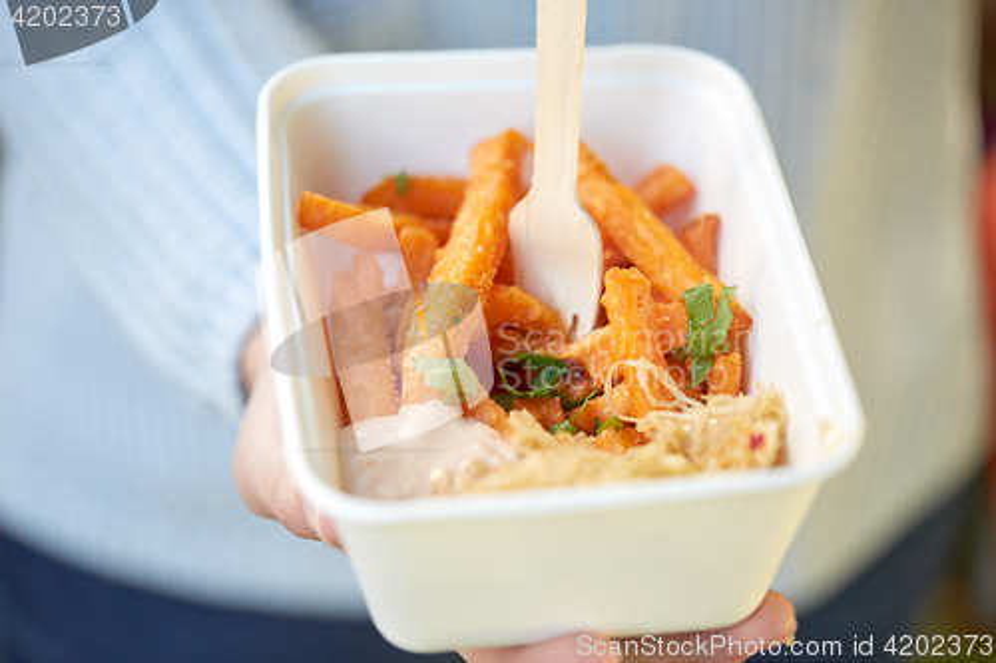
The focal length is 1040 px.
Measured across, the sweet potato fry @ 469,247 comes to 14 millimetres.
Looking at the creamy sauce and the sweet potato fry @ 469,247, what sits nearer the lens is the creamy sauce.
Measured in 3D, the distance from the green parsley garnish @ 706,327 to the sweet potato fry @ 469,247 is 62 millimetres.
